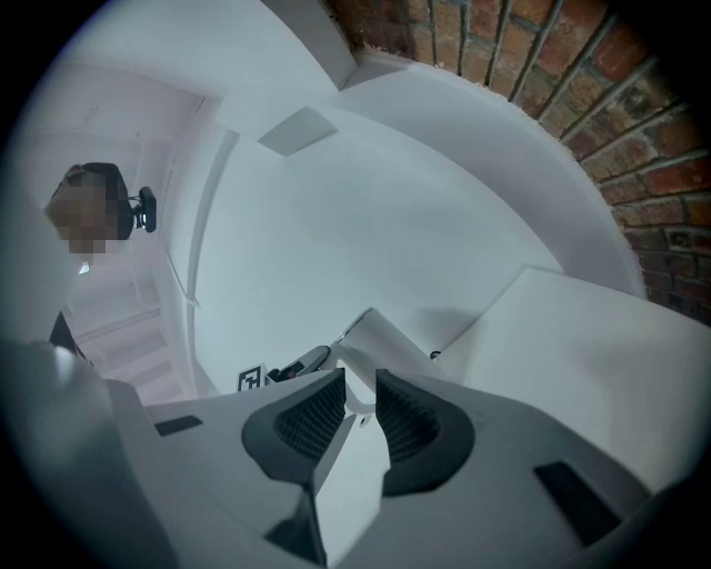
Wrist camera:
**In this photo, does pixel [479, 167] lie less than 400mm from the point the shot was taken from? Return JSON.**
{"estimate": true}

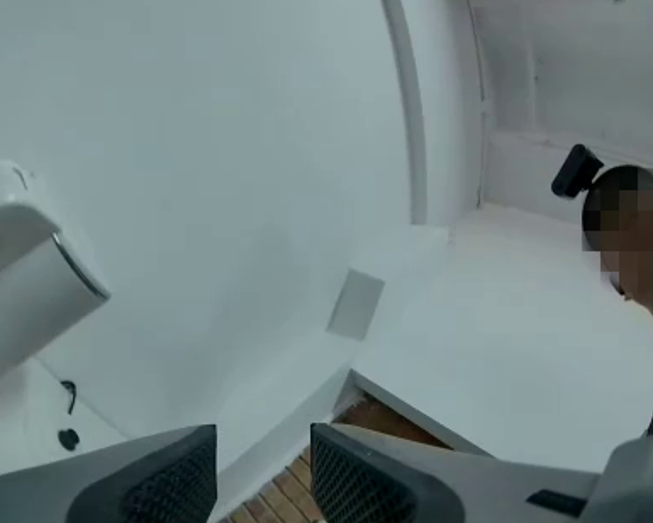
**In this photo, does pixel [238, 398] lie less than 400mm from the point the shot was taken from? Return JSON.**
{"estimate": false}

